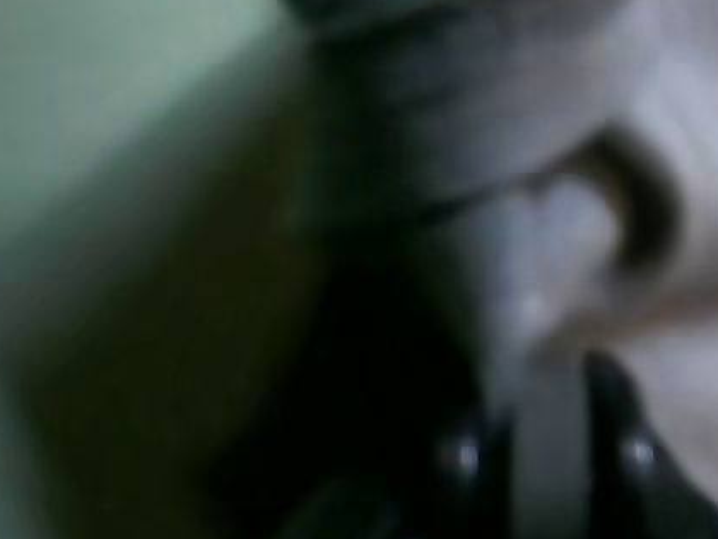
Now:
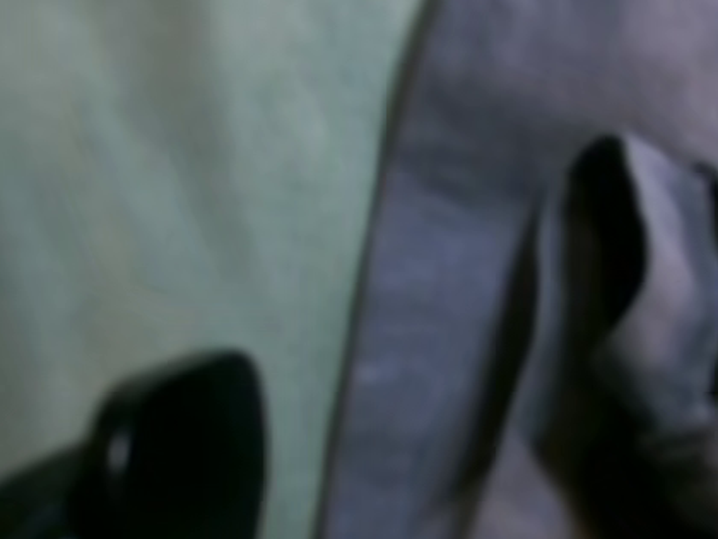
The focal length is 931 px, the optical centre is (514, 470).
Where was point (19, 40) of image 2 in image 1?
out of view
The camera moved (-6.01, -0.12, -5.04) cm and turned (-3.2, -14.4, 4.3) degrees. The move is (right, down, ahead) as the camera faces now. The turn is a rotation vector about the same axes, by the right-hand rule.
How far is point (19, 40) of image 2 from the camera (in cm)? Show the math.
In image 1: out of view, so can't triangulate
Depth by eye ≈ 15.2 cm
